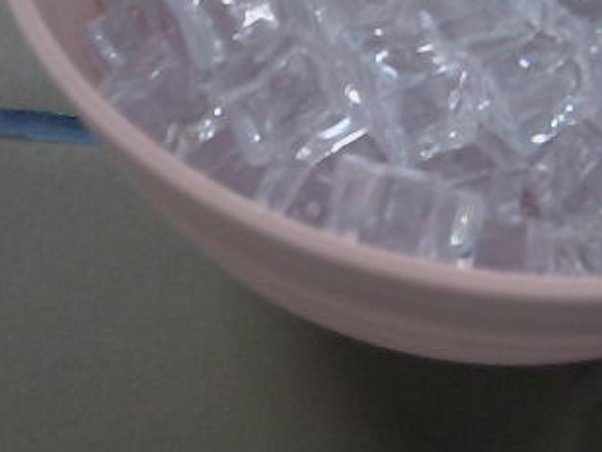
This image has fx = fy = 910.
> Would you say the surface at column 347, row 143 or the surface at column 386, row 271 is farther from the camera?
the surface at column 347, row 143
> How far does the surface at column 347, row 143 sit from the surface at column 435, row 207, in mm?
30 mm
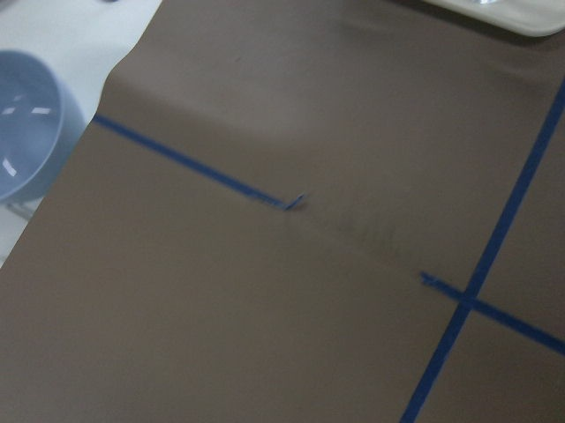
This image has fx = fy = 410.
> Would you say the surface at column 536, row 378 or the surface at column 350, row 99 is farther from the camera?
the surface at column 350, row 99
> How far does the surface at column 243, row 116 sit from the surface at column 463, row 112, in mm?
199 mm
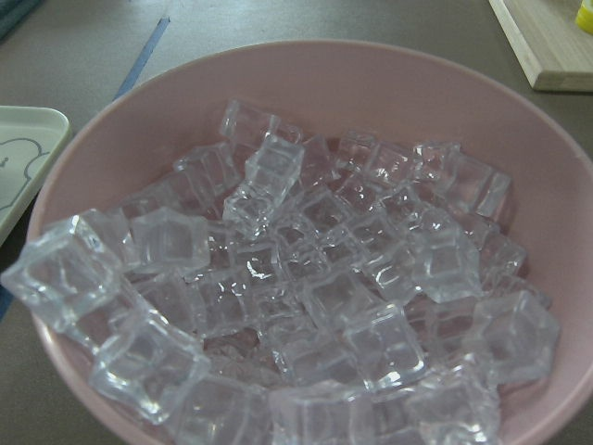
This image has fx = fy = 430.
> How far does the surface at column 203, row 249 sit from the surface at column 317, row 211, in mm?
64 mm
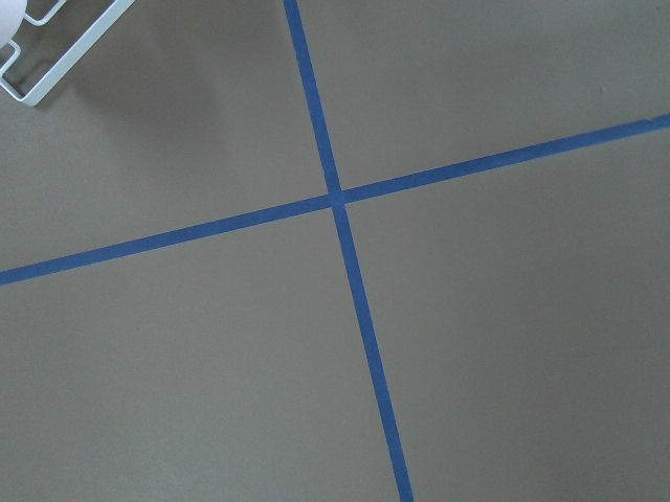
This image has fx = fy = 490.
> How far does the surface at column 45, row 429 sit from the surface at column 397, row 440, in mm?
261 mm
